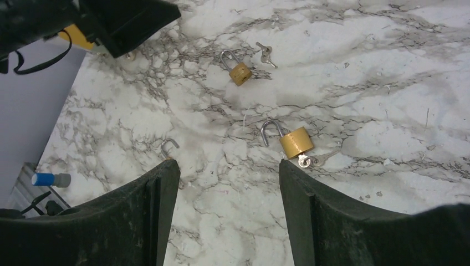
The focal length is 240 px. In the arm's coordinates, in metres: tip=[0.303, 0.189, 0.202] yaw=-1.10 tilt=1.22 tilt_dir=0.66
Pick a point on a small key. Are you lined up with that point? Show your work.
Small key: at (320, 159)
Going straight down, the gripper lands at: (299, 187)
Error right in the picture: about 0.029 m
Error up in the picture: about 0.033 m
Picture right, in the arm's axes = (cos(yaw), sin(yaw)) = (cos(-1.10), sin(-1.10)) = (0.454, -0.891)
Picture up, in the arm's axes = (-sin(yaw), cos(yaw)) = (0.891, 0.454)
Move = error right * picture right + error up * picture up = 0.029 * (0.454, -0.891) + 0.033 * (0.891, 0.454) = (0.043, -0.011) m
New position = tip + move = (0.303, 0.189) + (0.043, -0.011) = (0.346, 0.178) m
Length of the move = sqrt(0.043^2 + (-0.011)^2) = 0.044 m
Lined up (within 0.02 m)? 0.044 >= 0.02, so no
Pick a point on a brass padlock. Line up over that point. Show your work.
Brass padlock: at (240, 73)
Going straight down, the gripper lands at: (299, 187)
Error right in the picture: about -0.072 m
Error up in the picture: about 0.176 m
Picture right, in the arm's axes = (cos(yaw), sin(yaw)) = (cos(-1.10), sin(-1.10)) = (0.454, -0.891)
Picture up, in the arm's axes = (-sin(yaw), cos(yaw)) = (0.891, 0.454)
Move = error right * picture right + error up * picture up = -0.072 * (0.454, -0.891) + 0.176 * (0.891, 0.454) = (0.124, 0.144) m
New position = tip + move = (0.303, 0.189) + (0.124, 0.144) = (0.427, 0.333) m
Length of the move = sqrt(0.124^2 + 0.144^2) = 0.190 m
Lined up before moving (within 0.02 m)? 0.190 >= 0.02, so no
